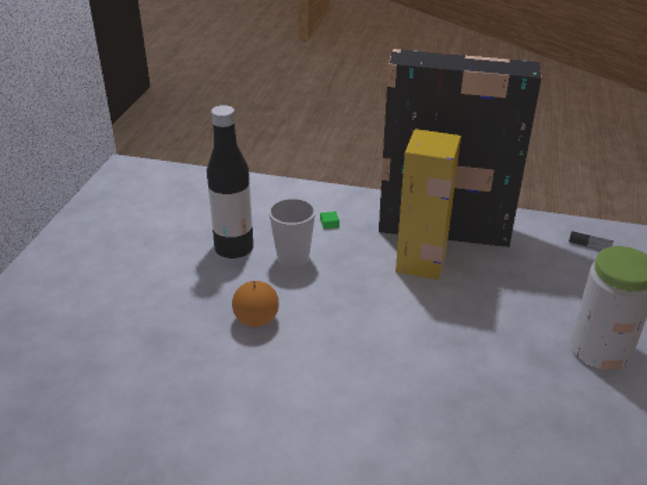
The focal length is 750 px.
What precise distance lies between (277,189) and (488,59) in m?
0.434

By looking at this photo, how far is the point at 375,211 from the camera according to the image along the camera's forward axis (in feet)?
4.060

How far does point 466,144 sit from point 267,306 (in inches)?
14.51

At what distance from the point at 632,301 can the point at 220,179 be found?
565 millimetres

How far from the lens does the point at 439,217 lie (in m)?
1.030

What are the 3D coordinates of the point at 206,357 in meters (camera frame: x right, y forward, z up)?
(-0.151, 0.969, -0.147)

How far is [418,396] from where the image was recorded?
915 mm

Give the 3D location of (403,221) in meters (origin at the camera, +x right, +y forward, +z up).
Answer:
(0.113, 1.051, 0.030)

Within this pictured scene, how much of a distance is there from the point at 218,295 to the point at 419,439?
364mm

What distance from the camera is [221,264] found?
1.122m

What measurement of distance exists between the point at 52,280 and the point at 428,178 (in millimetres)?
556

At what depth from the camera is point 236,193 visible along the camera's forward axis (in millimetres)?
1069

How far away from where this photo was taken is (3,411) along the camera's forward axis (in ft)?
2.948

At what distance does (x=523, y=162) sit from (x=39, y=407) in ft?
2.352

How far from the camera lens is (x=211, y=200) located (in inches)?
42.78

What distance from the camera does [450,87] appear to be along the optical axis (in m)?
1.022

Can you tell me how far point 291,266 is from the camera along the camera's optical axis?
1113mm

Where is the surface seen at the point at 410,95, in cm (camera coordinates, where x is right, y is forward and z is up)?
(12.1, 104.1, 20.6)
